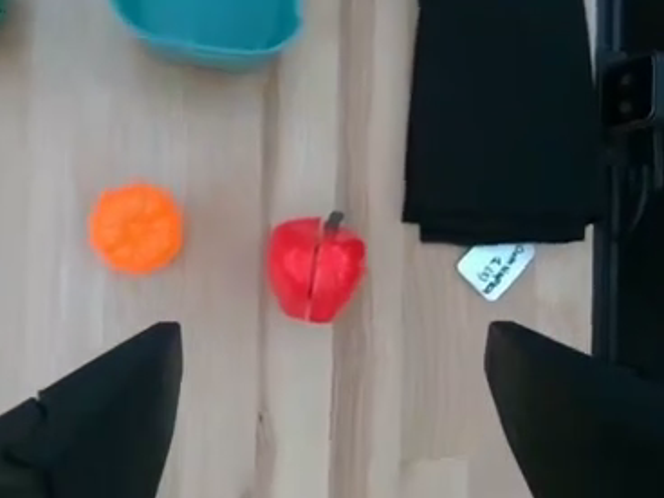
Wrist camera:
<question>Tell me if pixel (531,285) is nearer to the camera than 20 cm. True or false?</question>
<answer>false</answer>
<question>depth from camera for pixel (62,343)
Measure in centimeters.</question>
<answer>About 33.4 cm from the camera.</answer>
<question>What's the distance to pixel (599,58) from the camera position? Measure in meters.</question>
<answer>Looks like 0.417 m.</answer>
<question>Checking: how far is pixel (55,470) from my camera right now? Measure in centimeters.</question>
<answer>I'd say 5.8 cm.</answer>
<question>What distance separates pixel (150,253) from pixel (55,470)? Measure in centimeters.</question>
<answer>Straight line: 26.8 cm.</answer>
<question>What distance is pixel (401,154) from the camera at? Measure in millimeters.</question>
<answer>About 387 mm.</answer>
